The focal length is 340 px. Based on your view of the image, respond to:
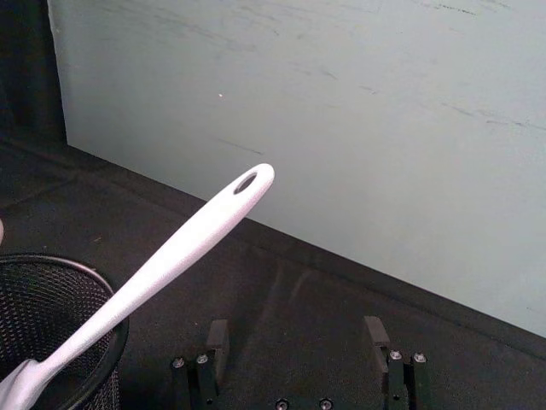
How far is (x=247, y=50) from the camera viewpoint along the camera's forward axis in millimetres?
606

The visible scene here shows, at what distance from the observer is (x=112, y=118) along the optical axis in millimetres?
778

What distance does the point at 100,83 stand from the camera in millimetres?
747

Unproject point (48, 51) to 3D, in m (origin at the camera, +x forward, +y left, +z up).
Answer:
(0.712, 0.480, 0.329)

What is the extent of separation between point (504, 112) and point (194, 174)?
1.966 ft

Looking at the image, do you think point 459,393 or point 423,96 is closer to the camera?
point 459,393

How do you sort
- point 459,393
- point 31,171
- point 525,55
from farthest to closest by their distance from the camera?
point 525,55 > point 31,171 > point 459,393

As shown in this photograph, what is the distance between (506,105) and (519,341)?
0.361 m

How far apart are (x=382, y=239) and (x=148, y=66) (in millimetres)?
596

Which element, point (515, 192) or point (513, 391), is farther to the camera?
point (515, 192)

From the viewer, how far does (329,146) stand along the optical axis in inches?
24.90

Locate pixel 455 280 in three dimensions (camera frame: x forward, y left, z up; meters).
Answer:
(0.669, -0.366, -0.150)

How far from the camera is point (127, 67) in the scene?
70.6 centimetres

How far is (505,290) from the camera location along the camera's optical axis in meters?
0.643

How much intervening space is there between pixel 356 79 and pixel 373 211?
251 millimetres

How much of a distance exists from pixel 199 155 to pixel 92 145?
0.304m

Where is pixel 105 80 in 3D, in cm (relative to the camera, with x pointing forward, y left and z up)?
(73.9, 37.1, 27.7)

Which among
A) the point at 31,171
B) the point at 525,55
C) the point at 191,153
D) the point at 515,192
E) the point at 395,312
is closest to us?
the point at 395,312

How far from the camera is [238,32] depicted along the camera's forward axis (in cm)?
59.7

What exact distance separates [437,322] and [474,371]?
4.9cm

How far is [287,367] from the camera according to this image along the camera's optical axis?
25.9 centimetres

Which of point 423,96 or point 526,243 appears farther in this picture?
point 526,243

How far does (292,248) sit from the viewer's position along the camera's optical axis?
0.367m
